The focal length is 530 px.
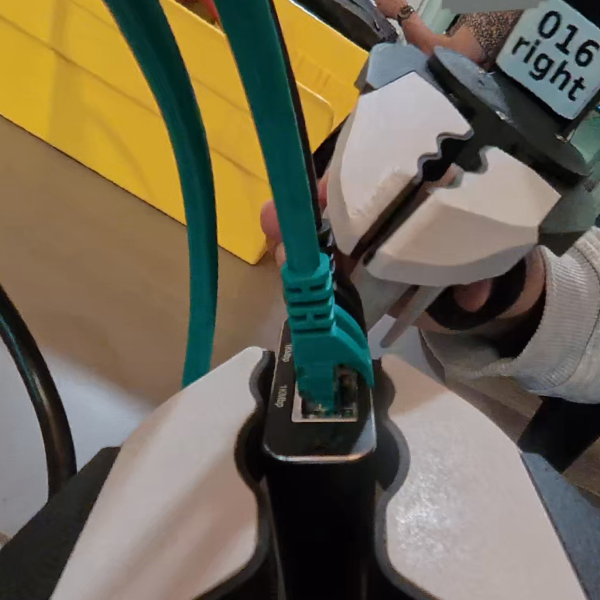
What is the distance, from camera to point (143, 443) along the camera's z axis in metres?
0.094

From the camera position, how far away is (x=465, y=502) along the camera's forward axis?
3.02 inches

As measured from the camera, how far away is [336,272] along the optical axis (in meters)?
0.114

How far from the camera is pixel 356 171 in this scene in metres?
0.128

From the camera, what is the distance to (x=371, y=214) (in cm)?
12.0

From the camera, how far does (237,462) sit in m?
0.088
